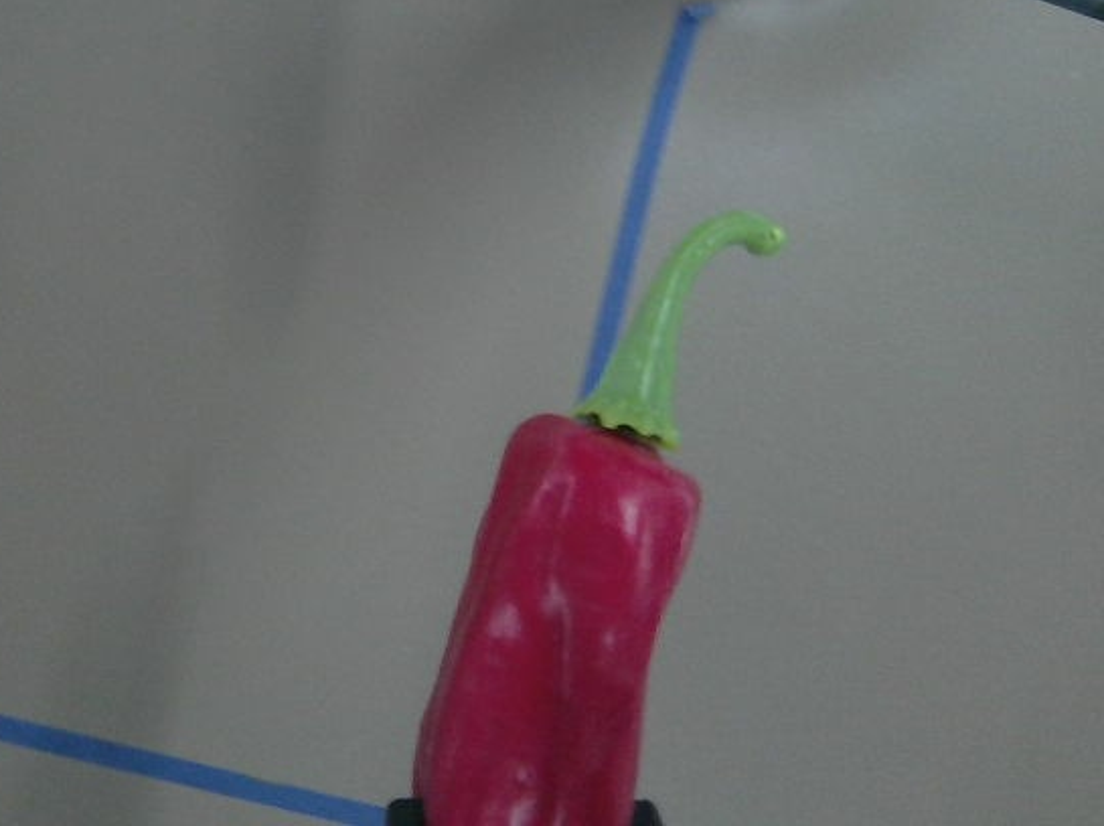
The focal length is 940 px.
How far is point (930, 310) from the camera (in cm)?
40.3
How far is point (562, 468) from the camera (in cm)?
12.9
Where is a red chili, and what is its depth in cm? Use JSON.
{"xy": [529, 733], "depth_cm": 12.6}
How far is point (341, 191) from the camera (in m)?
0.38
